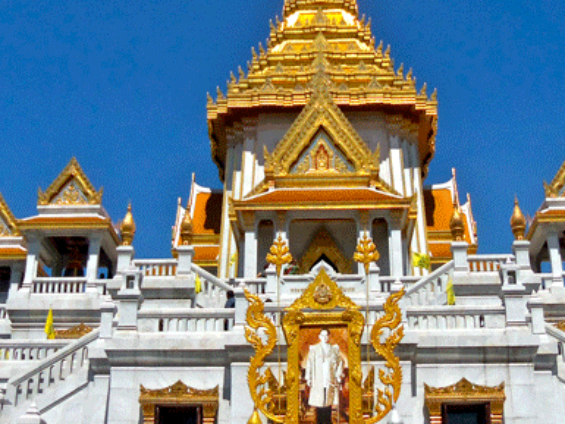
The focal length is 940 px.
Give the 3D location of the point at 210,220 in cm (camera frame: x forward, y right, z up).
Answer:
(3870, -294, -35)

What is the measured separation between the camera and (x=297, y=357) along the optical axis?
18.4 meters

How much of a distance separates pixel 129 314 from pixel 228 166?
1782cm

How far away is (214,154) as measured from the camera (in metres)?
40.7

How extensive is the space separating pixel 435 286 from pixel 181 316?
6750 millimetres

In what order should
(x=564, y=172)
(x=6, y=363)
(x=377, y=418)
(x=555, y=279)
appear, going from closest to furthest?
(x=377, y=418), (x=6, y=363), (x=555, y=279), (x=564, y=172)

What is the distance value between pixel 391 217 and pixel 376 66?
33.6ft

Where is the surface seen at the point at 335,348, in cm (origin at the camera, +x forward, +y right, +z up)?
(1852, 103, -264)

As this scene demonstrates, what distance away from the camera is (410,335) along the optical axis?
1987 cm

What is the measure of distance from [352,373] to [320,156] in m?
13.6

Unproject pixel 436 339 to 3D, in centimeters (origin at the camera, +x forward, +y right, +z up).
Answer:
(1980, 322, -265)

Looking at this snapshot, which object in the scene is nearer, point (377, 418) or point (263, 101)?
point (377, 418)

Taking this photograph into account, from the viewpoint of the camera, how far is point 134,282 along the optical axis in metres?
22.2

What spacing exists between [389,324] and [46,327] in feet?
41.7

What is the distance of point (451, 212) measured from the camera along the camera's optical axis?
125ft

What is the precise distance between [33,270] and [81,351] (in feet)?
46.3

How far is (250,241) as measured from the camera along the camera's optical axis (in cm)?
2923

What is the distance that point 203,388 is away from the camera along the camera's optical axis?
66.4ft

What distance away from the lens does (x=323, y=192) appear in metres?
29.6

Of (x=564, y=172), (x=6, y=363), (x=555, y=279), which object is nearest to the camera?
(x=6, y=363)

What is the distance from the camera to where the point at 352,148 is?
3083 cm

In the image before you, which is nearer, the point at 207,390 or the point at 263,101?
the point at 207,390
